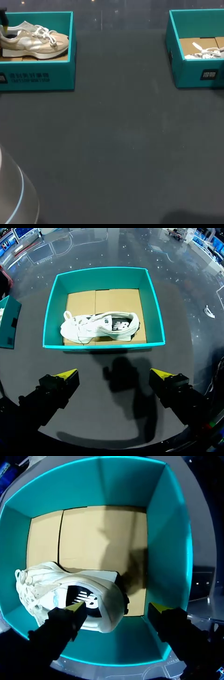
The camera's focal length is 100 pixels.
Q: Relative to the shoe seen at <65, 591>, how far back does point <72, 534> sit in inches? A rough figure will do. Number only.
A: 3
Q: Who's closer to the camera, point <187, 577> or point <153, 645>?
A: point <187, 577>
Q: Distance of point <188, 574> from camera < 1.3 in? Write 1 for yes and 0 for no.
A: 0
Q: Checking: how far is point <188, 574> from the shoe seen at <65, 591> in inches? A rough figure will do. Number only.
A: 6
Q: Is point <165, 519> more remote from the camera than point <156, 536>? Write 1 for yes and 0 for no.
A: 0
